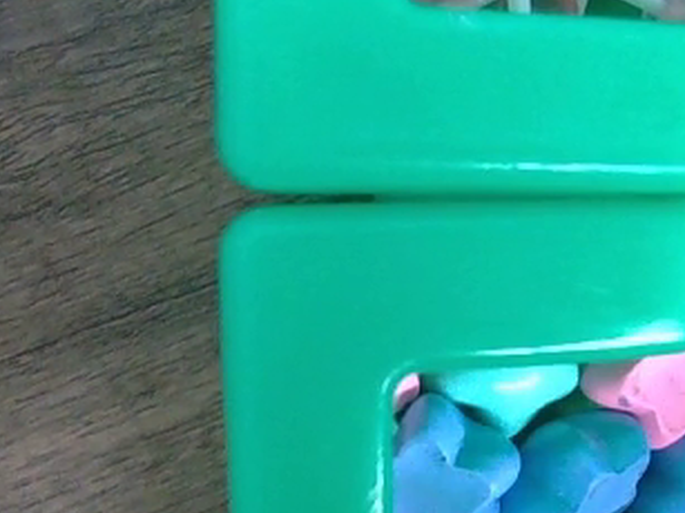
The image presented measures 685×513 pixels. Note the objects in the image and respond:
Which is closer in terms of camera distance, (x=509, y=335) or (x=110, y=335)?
(x=509, y=335)

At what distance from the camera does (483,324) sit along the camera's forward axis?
0.053m

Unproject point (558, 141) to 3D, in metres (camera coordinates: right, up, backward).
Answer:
(0.013, 0.007, -0.052)

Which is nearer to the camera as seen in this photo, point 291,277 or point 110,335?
point 291,277

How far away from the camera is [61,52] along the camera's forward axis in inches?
4.82

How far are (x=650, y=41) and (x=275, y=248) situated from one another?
0.025 meters

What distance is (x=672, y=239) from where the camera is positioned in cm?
5.5

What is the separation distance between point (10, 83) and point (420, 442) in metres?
0.075

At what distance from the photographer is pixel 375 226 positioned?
2.02 inches

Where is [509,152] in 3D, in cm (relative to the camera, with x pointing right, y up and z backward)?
(1.0, 0.6, -5.1)

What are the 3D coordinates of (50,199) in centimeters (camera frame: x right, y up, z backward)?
(-4.1, 0.8, -12.3)

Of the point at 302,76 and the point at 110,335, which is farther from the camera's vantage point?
the point at 110,335

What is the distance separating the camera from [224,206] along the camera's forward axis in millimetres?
128

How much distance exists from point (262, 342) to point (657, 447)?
0.097 metres

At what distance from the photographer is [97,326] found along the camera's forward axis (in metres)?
0.125

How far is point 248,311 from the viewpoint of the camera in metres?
0.051

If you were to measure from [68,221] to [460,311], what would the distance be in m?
0.085

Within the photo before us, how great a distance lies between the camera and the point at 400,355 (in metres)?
0.052

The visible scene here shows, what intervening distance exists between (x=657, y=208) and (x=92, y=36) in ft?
0.301

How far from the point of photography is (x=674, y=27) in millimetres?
53

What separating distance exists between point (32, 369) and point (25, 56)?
44 millimetres
